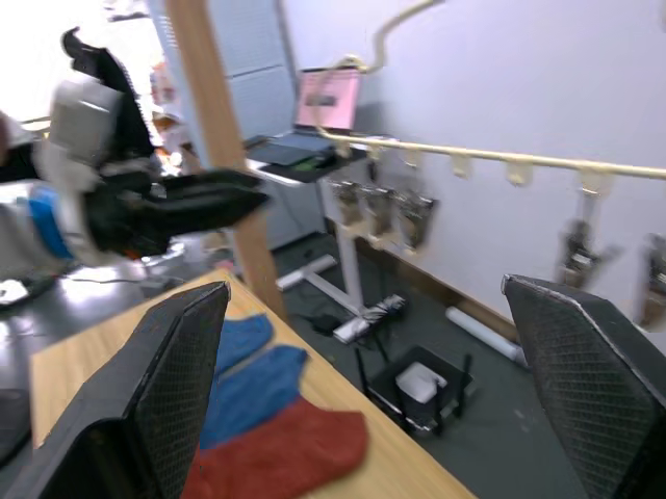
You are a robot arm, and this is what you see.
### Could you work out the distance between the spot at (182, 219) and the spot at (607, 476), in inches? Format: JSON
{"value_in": 9.4}

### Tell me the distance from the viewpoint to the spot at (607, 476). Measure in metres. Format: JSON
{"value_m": 0.068}

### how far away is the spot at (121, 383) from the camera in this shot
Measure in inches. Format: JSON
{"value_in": 2.5}

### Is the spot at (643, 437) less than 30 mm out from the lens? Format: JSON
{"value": false}

